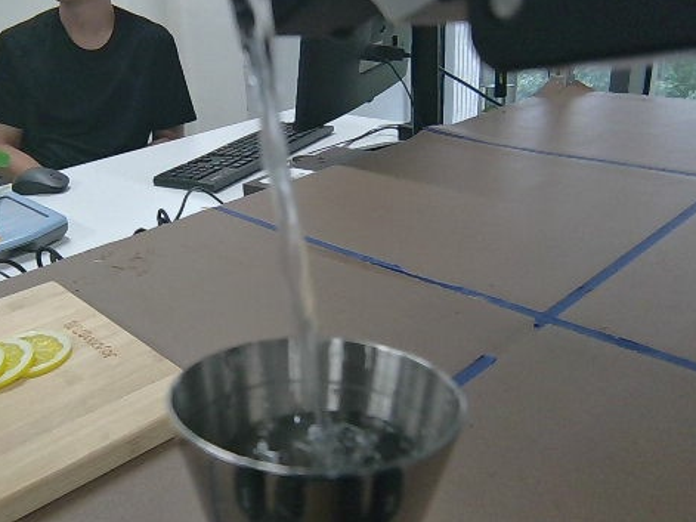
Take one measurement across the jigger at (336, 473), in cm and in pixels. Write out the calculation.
True size ~ 3.9 cm
Edges: (191, 473), (441, 473)
Size in the image = 441 - 191 = 250 px
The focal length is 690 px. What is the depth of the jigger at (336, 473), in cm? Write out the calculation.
Depth = focal length * true size / size in the image = 690 * 3.9 / 250 = 10.8 cm
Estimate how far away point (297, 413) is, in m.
0.139
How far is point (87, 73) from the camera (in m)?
1.656
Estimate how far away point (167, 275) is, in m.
0.626
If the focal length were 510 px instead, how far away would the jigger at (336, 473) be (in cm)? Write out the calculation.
Depth = focal length * true size / size in the image = 510 * 3.9 / 250 = 8.0 cm
